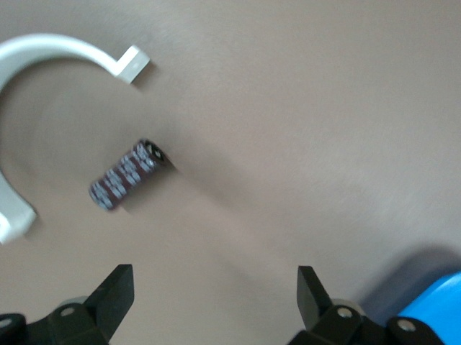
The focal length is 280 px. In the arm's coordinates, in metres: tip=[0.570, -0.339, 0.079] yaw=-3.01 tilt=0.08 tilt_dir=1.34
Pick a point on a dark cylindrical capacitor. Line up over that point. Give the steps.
Dark cylindrical capacitor: at (129, 175)
Spot straight below the gripper: (224, 228)
Error right in the image ≈ -0.071 m
Error up in the image ≈ 0.054 m
Image right, in the arm's axes = (cos(yaw), sin(yaw)) = (cos(-3.01), sin(-3.01)) = (-0.991, -0.131)
Image up, in the arm's axes = (-sin(yaw), cos(yaw)) = (0.131, -0.991)
Move = error right * image right + error up * image up = -0.071 * (-0.991, -0.131) + 0.054 * (0.131, -0.991) = (0.077, -0.044) m
Goal = tip + move = (0.570, -0.339) + (0.077, -0.044) = (0.647, -0.383) m
Length of the move = sqrt(0.077^2 + (-0.044)^2) = 0.089 m
Lined up before the move (within 0.02 m)? 0.089 >= 0.02, so no
